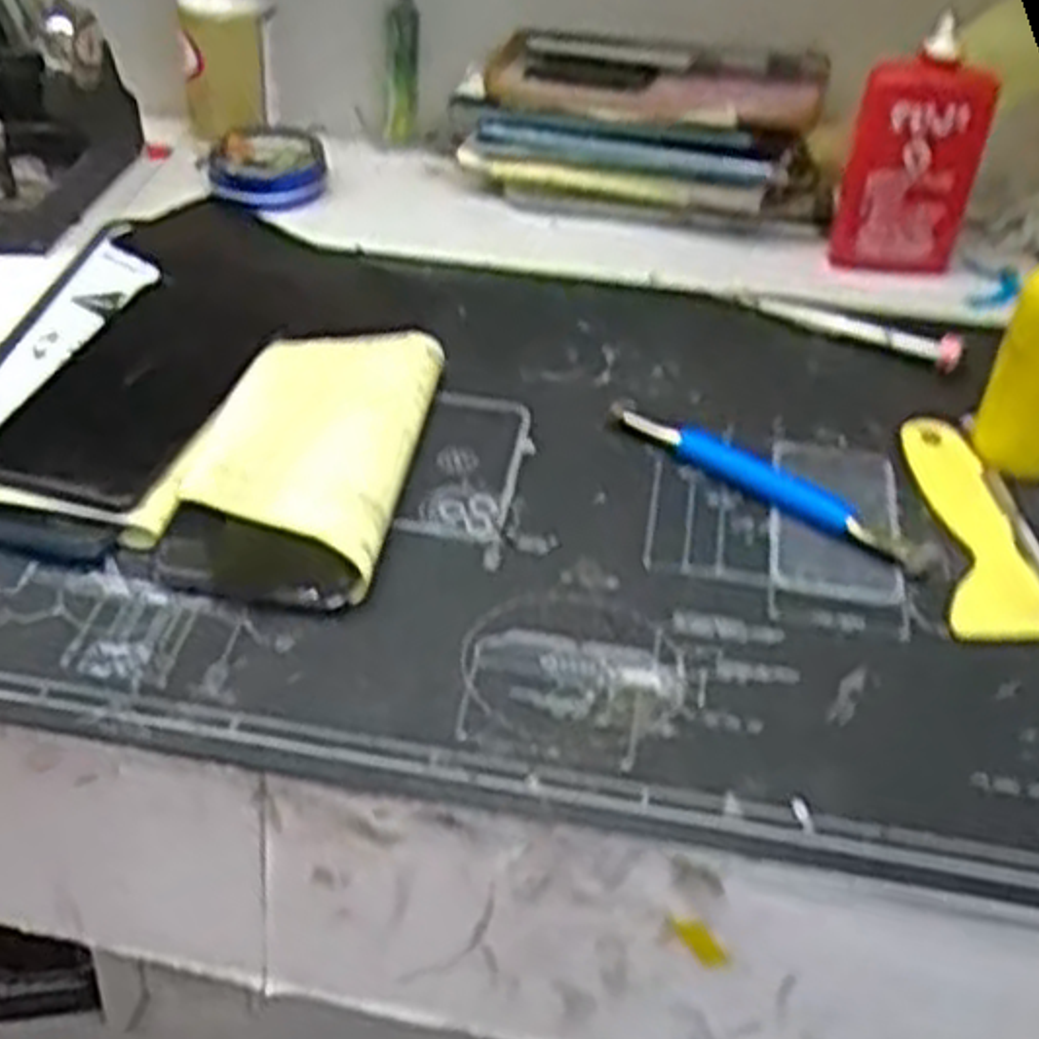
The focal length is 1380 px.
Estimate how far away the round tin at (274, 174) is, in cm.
74.7
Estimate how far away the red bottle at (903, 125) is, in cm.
63.8
